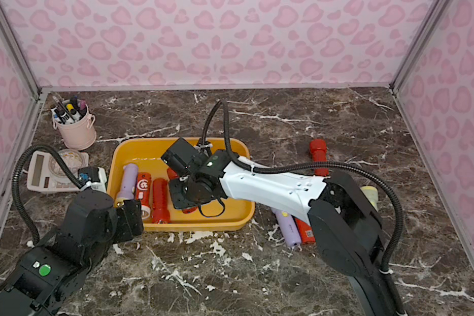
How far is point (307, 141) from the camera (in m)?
1.076
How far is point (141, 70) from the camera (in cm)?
122.1
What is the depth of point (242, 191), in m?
0.648
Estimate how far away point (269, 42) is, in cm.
114.1
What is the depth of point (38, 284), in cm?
50.5
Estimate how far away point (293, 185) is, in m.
0.581
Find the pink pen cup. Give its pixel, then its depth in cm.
(79, 135), 107.1 cm
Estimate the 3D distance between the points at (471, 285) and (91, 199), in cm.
84.8
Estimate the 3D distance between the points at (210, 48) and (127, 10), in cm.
26.9
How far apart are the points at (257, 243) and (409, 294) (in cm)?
34.0
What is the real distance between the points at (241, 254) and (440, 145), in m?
0.659
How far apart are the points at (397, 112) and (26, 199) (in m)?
1.098
